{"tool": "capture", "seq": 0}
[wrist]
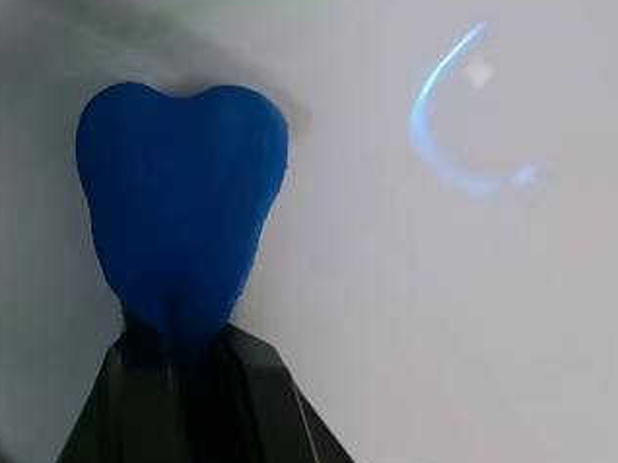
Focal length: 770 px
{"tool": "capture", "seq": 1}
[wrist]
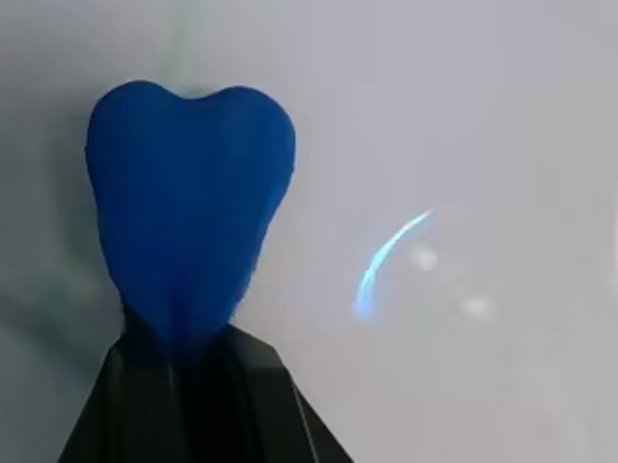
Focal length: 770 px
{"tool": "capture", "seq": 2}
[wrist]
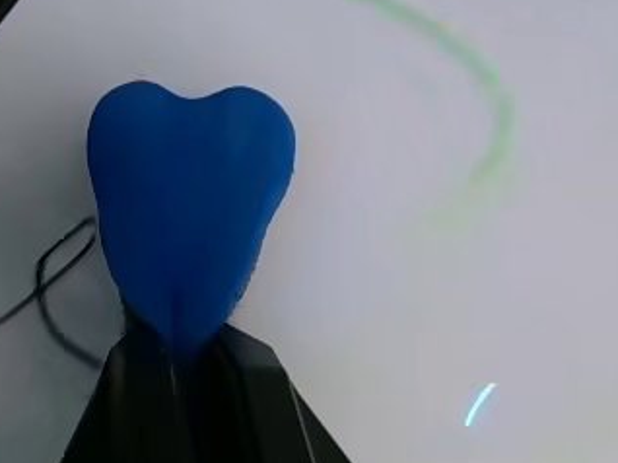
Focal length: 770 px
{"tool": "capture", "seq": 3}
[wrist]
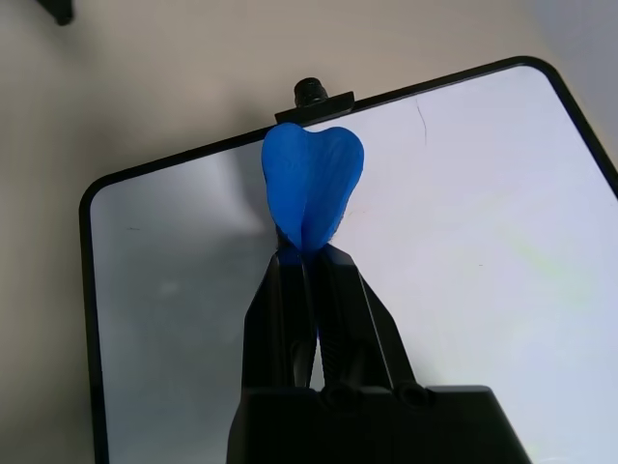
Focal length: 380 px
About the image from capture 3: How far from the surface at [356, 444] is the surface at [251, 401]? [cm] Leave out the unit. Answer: 1.8
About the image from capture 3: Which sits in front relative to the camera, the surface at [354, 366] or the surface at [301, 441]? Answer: surface at [301, 441]
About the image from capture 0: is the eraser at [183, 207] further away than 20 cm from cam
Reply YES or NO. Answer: NO
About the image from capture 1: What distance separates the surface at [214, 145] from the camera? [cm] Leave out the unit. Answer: 12.3
